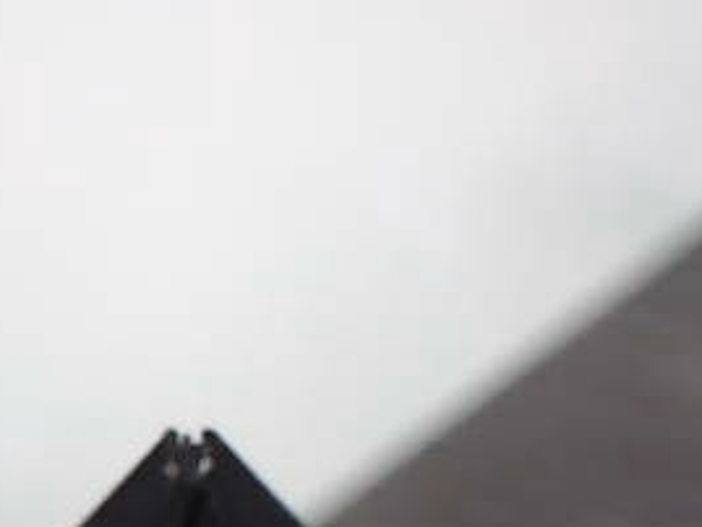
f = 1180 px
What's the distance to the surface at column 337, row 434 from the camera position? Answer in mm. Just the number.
1016
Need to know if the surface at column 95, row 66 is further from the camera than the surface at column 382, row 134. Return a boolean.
False
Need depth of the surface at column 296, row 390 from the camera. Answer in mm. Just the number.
976
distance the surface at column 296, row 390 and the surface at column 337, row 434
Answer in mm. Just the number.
67
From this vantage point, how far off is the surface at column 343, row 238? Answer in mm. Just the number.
961
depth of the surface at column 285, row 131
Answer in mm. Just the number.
898
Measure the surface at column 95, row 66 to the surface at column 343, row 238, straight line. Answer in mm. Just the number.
269
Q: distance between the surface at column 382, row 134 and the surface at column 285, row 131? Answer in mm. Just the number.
94
